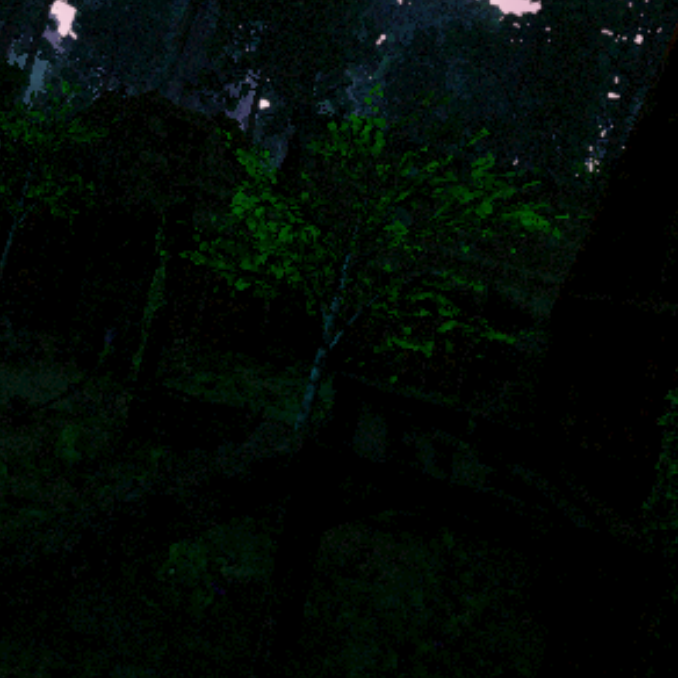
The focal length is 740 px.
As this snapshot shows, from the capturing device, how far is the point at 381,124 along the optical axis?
367 inches

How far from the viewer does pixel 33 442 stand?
33.2 ft

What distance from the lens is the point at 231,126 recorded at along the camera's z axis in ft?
67.9

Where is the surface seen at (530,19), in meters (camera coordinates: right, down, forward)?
(16.67, -28.11, 64.66)

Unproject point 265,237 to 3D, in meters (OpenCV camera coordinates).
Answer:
(-0.80, -1.10, 7.92)

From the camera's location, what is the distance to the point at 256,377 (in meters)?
18.3

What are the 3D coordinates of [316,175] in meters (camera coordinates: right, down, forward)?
(-0.73, -5.32, 23.63)

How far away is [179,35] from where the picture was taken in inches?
2115

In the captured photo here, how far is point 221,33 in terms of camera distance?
56.5m

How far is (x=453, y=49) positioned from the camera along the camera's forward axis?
62.8 meters

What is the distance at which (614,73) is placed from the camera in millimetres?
67043

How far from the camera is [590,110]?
61346 mm
